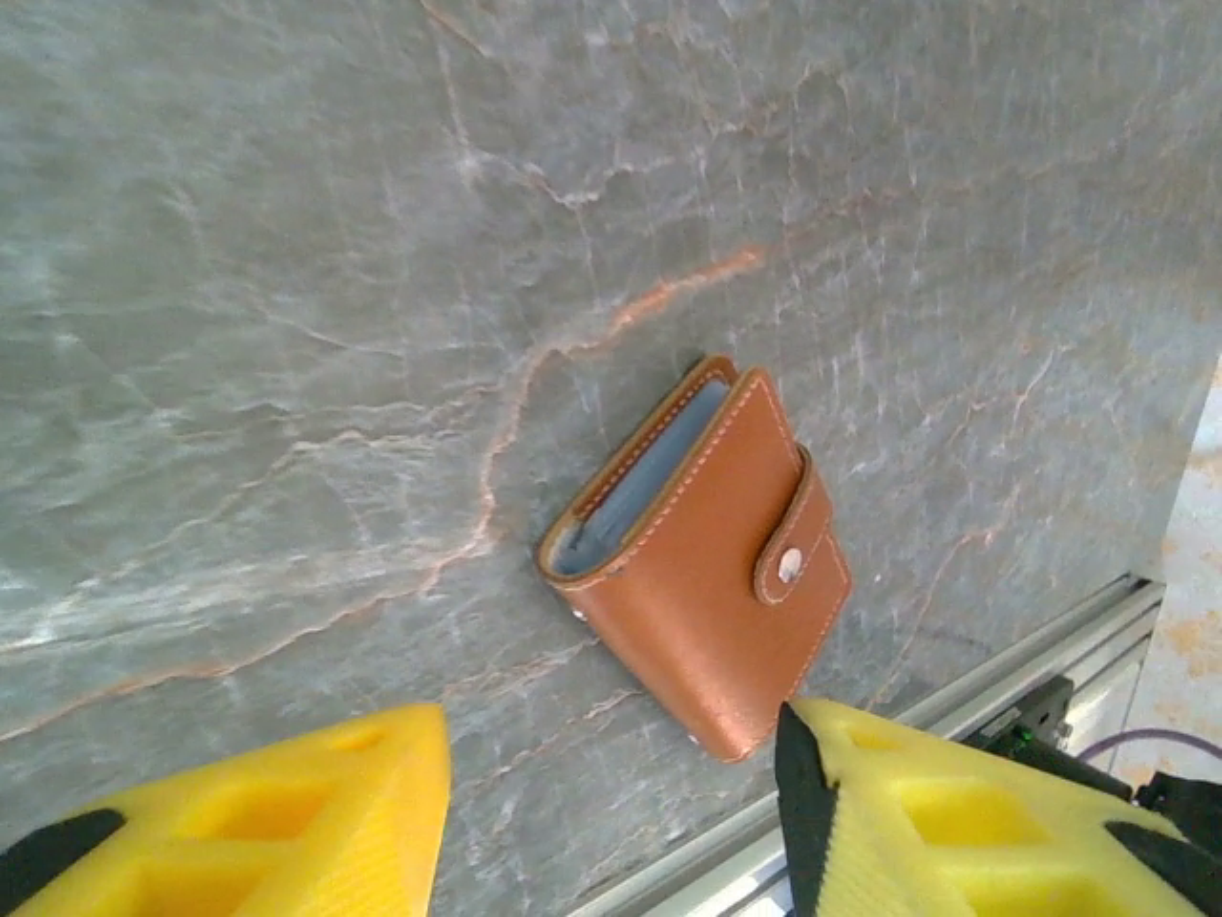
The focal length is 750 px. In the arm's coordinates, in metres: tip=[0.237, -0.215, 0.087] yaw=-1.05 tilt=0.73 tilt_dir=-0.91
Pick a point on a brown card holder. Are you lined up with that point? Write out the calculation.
Brown card holder: pixel (697, 553)
Where the gripper would land, going straight down: (355, 539)
Gap right in the picture ≈ 0.071 m
Gap up in the picture ≈ -0.019 m
Picture right, in the arm's axes = (cos(yaw), sin(yaw)) = (cos(-1.05), sin(-1.05)) = (0.498, -0.867)
Picture up, in the arm's axes = (-sin(yaw), cos(yaw)) = (0.867, 0.498)
Move = gap right × picture right + gap up × picture up = 0.071 × (0.498, -0.867) + (-0.019) × (0.867, 0.498) = (0.019, -0.071) m
Target = tip + move = (0.237, -0.215) + (0.019, -0.071) = (0.256, -0.286) m
Length of the move = √(0.019² + (-0.071)²) = 0.073 m
Lined up (within 0.02 m)? 0.073 ≥ 0.02, so no
